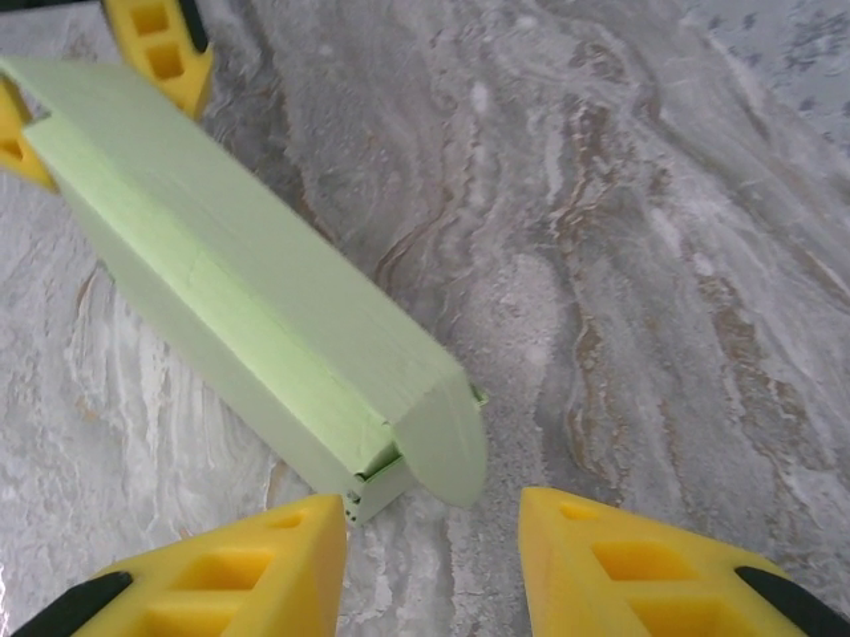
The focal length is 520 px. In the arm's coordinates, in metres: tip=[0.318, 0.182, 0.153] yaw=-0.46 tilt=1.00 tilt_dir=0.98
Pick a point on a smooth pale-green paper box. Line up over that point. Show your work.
Smooth pale-green paper box: at (355, 397)
Spot straight below the gripper: (368, 579)
Error right in the picture ≈ -0.014 m
Error up in the picture ≈ 0.029 m
Picture right, in the arm's axes = (cos(yaw), sin(yaw)) = (cos(-0.46), sin(-0.46)) = (0.896, -0.444)
Picture up, in the arm's axes = (-sin(yaw), cos(yaw)) = (0.444, 0.896)
Move = error right × picture right + error up × picture up = -0.014 × (0.896, -0.444) + 0.029 × (0.444, 0.896) = (0.000, 0.032) m
Goal = tip + move = (0.318, 0.182) + (0.000, 0.032) = (0.318, 0.214) m
Distance to move = √(0.000² + 0.032²) = 0.032 m
Already lined up (within 0.02 m)? 0.032 ≥ 0.02, so no
